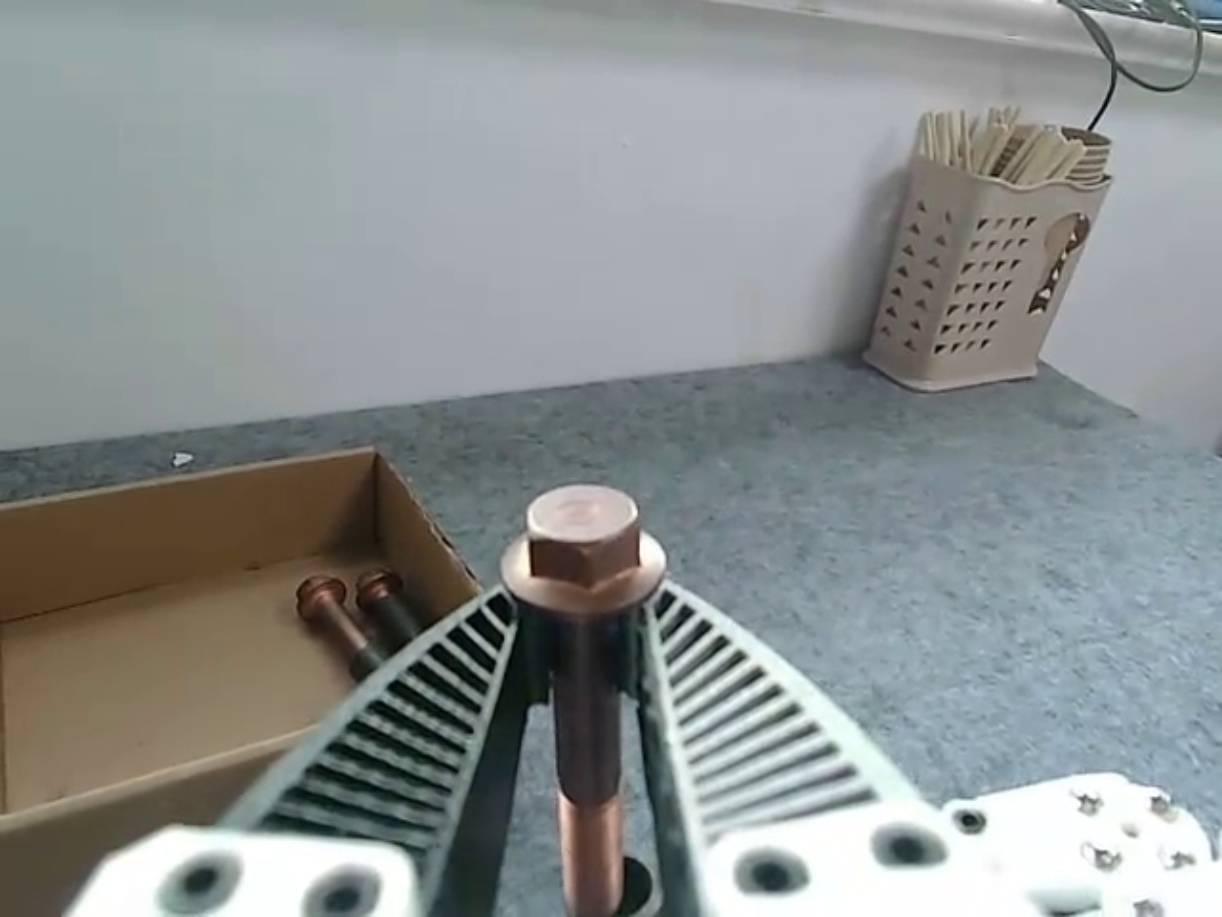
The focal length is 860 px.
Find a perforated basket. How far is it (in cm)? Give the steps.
Position in the image: (982, 249)
Endpoints: (957, 387), (1009, 184)
Size in the image = √((1009 - 957)² + (387 - 184)²) = 210 px
Actual size ≈ 15.3 cm
Depth = focal length · actual size / size in the image = 860 · 15.3 / 210 = 62.7 cm
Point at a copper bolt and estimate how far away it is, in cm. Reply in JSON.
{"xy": [585, 554], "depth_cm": 11.1}
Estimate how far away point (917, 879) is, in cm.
7.1
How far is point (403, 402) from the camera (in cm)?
52.4
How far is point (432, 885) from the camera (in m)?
0.08
